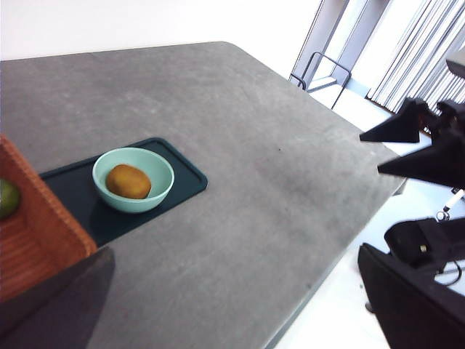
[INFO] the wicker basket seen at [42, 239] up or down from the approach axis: Down
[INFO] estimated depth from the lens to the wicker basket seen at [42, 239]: 0.43 metres
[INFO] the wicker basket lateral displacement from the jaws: Left by 0.25 metres
